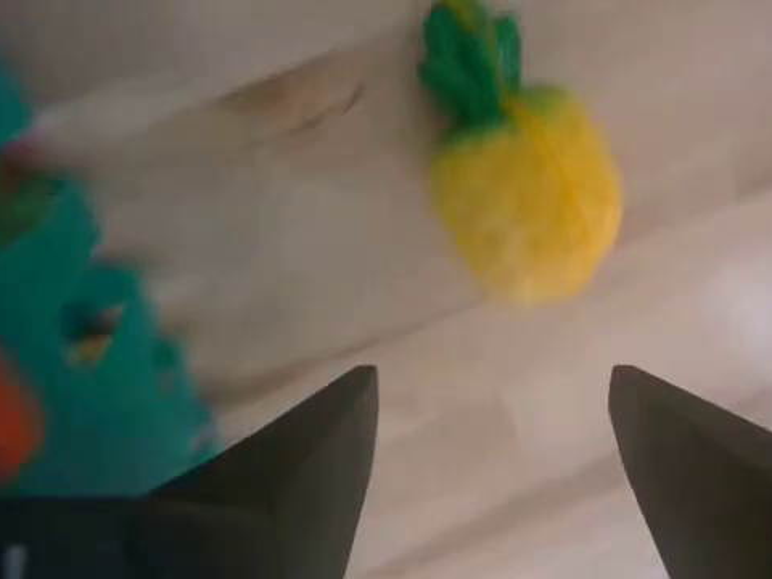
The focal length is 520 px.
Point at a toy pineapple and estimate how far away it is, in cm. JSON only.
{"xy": [526, 195], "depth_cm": 12.3}
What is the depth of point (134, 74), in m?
0.128
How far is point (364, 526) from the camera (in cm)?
23.6
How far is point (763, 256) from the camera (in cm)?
20.8
